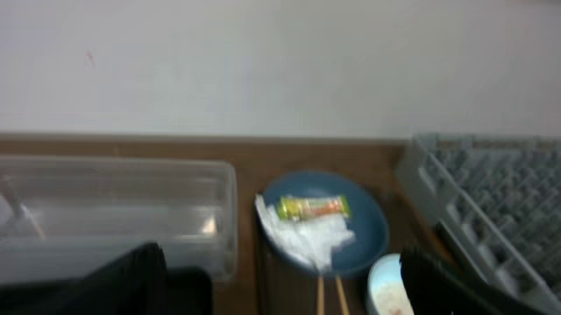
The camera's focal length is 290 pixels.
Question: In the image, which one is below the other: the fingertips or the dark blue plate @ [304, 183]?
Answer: the fingertips

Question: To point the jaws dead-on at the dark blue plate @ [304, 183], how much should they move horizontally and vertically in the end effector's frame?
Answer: right: 39 mm; down: 196 mm

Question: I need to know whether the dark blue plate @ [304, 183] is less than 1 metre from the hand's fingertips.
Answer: yes

